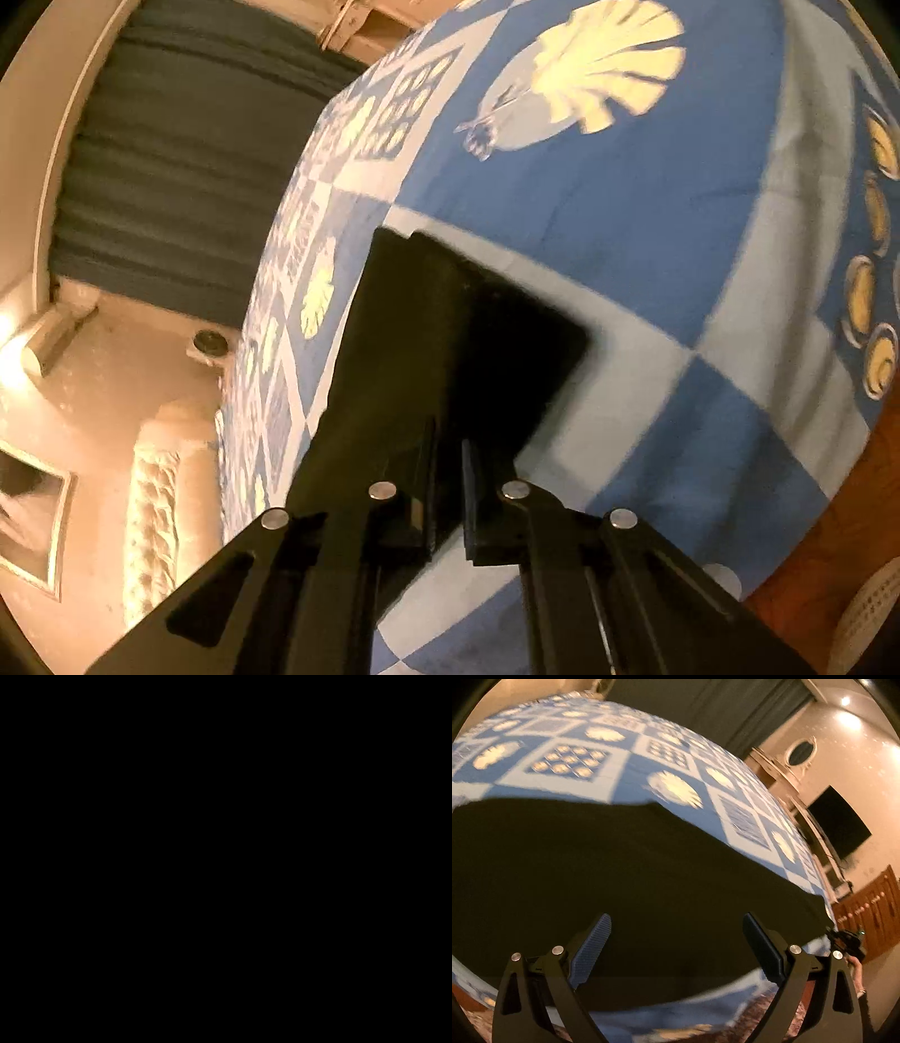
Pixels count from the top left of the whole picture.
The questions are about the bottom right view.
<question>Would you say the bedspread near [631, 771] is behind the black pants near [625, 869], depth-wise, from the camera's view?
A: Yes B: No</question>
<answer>A</answer>
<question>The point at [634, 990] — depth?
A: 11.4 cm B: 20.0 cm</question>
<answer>A</answer>
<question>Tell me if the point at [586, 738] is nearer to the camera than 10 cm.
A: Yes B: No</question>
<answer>B</answer>
